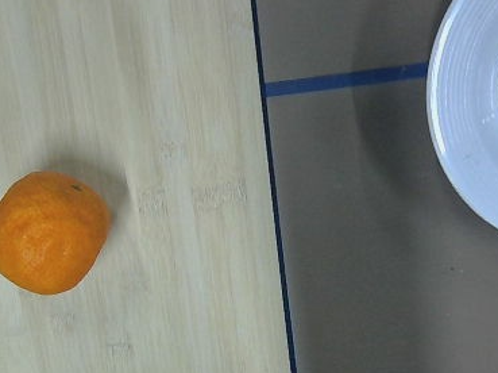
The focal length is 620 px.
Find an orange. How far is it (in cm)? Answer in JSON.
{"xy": [49, 226], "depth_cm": 36.0}
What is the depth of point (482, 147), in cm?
39.0
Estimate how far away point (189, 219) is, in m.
0.420
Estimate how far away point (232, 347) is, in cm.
44.3
